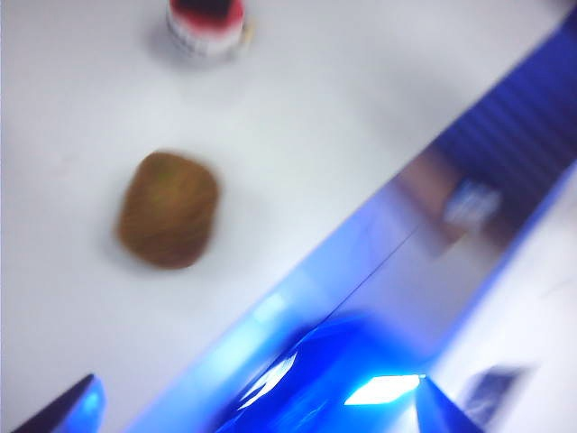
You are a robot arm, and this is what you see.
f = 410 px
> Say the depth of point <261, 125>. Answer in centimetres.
30.7 cm.
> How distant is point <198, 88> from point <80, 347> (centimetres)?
19.1 cm.
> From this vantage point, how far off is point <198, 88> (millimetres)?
305 mm.
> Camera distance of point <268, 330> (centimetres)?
25.9 cm.
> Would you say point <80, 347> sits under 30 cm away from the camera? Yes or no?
Yes.
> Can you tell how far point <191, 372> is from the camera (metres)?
0.242 m.
